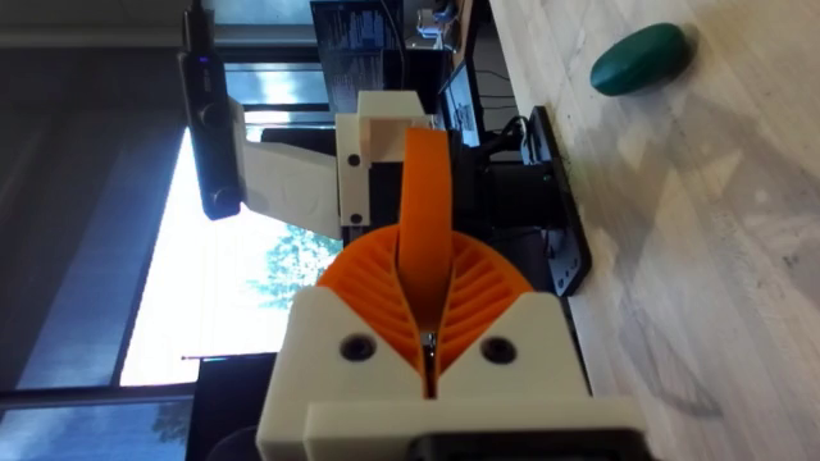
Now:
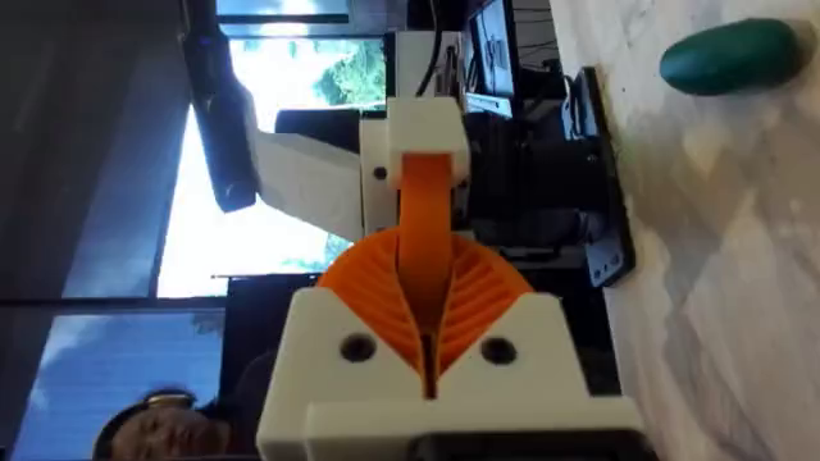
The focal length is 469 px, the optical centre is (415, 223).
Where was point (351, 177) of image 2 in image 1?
[328, 175]
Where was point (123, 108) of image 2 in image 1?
[102, 192]
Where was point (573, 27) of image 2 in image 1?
[525, 78]
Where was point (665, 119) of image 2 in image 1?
[602, 130]
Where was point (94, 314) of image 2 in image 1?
[49, 407]
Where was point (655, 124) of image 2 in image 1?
[595, 137]
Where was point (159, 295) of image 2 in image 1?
[123, 383]
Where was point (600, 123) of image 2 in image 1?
[552, 149]
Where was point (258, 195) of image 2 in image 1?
[242, 203]
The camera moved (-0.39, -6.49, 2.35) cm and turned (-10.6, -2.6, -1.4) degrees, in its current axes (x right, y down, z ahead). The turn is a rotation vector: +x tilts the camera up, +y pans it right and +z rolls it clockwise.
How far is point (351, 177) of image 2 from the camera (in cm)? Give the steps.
In image 1: (328, 175)
Lens distortion: small
With the camera's turn undone = (328, 175) rotated by (10.6, 2.6, 1.4) degrees = (349, 83)
Shift in y = 83 - 177 = -94 px
Pixels from centre = 83 - 223 = -140 px
Depth = (focal length × move down - pixels from centre × move ahead) / shift = (469 × (-6.49) - (-140) × 2.35) / (-94) = (-3043.81 - (-329)) / (-94) = -2714.81 / (-94) = 28.9 cm
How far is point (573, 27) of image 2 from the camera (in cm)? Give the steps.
In image 1: (525, 78)
Lens distortion: small
With the camera's turn undone = (525, 78) rotated by (10.6, 2.6, 1.4) degrees = (563, -23)
Shift in y = -23 - 27 = -50 px
Pixels from centre = -23 - 223 = -246 px
Depth = (focal length × move down - pixels from centre × move ahead) / shift = (469 × (-6.49) - (-246) × 2.35) / (-50) = (-3043.81 - (-578.1)) / (-50) = -2465.71 / (-50) = 49.3 cm
